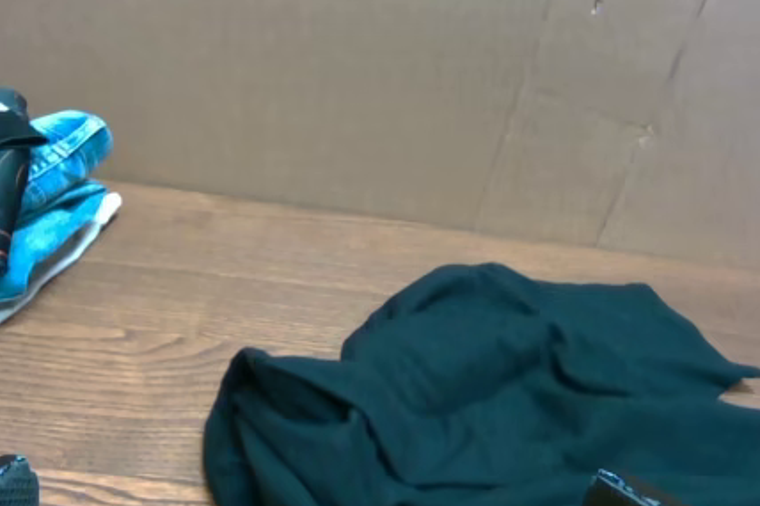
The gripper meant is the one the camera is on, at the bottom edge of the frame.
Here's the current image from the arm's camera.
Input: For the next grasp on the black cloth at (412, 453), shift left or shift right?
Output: Right
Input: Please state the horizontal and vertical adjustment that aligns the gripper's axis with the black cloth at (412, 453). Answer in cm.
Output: 5.7 cm to the right; 16.2 cm down
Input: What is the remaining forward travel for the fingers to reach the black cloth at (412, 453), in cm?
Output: About 18.6 cm
